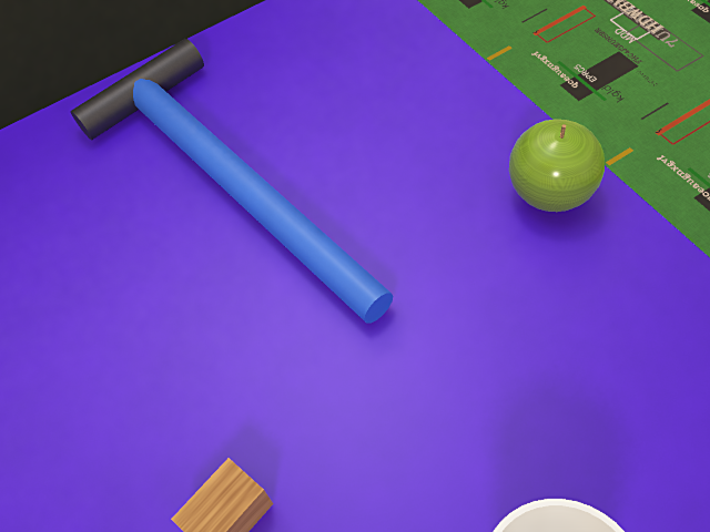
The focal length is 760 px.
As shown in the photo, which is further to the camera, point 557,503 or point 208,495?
point 208,495

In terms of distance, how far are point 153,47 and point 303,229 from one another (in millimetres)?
529

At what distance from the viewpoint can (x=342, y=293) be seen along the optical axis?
0.49 meters

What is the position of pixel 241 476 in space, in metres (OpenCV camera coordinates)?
(-0.063, 0.115, 0.418)

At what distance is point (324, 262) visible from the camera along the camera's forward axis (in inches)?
19.44

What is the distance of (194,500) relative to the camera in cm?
41.4

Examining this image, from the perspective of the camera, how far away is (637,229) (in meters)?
0.51

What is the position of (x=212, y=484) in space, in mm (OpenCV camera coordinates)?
(-78, 120, 417)

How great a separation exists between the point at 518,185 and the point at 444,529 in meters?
0.22

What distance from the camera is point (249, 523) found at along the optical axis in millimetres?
423

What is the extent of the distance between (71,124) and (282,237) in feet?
0.75

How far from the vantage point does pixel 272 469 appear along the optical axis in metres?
0.45

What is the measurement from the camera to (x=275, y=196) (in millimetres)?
526

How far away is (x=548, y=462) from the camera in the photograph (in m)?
0.43

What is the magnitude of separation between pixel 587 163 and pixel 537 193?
3.6cm

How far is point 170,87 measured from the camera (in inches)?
24.33

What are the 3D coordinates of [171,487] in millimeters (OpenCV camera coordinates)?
(-108, 130, 448)

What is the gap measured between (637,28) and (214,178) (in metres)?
1.46

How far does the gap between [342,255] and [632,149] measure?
1212 millimetres
